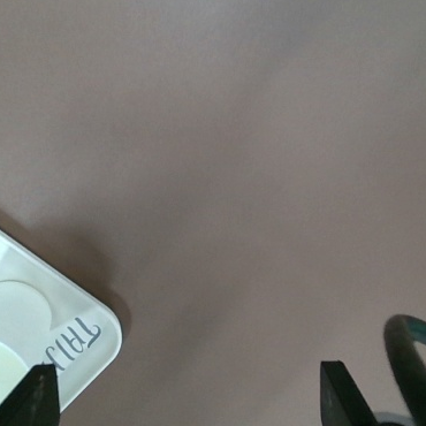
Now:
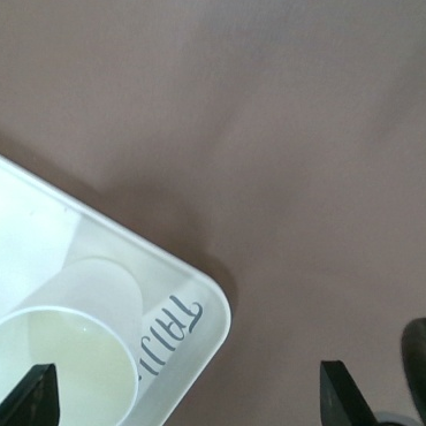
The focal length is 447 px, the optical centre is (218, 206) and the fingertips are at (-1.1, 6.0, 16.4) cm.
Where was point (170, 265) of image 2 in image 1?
[77, 295]
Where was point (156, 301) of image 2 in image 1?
[63, 319]
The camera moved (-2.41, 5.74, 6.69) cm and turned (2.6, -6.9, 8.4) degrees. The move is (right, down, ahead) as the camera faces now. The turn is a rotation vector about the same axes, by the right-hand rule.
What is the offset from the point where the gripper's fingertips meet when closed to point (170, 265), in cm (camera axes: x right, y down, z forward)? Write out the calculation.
In image 1: (77, 295)
Lens distortion: small
Corrected for the turn = (77, 295) rotated by (-2.6, 6.9, -8.4) degrees = (148, 329)
Disparity in y = 329 − 265 = 64 px
Pixels from centre = 329 − 206 = 123 px
Depth = (focal length × move down − pixels from centre × move ahead) / disparity = (447 × 5.74 − 123 × 6.69) / 64 = (2565.78 − 822.87) / 64 = 1742.91 / 64 = 27.2 cm
Right of the camera = (x − centre x) × depth / focal length = (170 − 218) × 27.2 / 447 = -2.9 cm
Down from the camera = (y − centre y) × depth / focal length = (265 − 206) × 27.2 / 447 = 3.6 cm
From the fingertips = (right, down, depth) − fingertips = (-2.9, 3.6, 27.2) − (-1.1, 6.0, 16.4) = (-1.8, -2.4, 10.8) cm
Would closing now pinch that exact spot? no
